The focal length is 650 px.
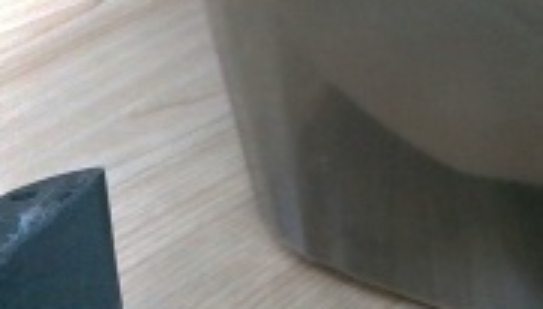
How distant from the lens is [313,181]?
0.142 m

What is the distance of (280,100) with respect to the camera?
0.127 metres

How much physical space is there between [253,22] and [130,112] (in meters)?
0.105

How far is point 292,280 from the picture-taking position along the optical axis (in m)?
0.166

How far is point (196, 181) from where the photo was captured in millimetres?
190

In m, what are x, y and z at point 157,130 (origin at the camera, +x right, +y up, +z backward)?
(-0.033, 0.007, -0.203)

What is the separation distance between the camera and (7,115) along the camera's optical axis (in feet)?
0.689

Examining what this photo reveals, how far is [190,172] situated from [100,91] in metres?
0.046

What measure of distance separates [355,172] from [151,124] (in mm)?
91

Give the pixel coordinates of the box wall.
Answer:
(520, 115)

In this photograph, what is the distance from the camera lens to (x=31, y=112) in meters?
0.210

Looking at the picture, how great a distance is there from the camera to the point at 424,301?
0.514 ft

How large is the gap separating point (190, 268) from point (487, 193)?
82 mm

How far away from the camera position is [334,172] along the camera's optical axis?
13.6 cm

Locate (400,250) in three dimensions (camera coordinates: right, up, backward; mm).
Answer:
(30, -22, -148)
